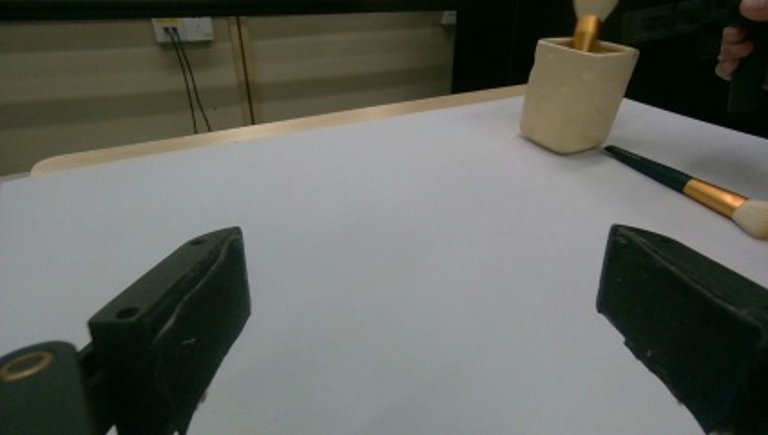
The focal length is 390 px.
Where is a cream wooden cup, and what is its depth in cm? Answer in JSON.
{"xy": [580, 78], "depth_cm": 39.0}
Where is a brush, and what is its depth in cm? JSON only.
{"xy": [745, 211], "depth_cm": 33.0}
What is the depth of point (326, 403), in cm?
19.1
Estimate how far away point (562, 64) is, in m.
0.399
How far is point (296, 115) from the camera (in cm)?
163.9
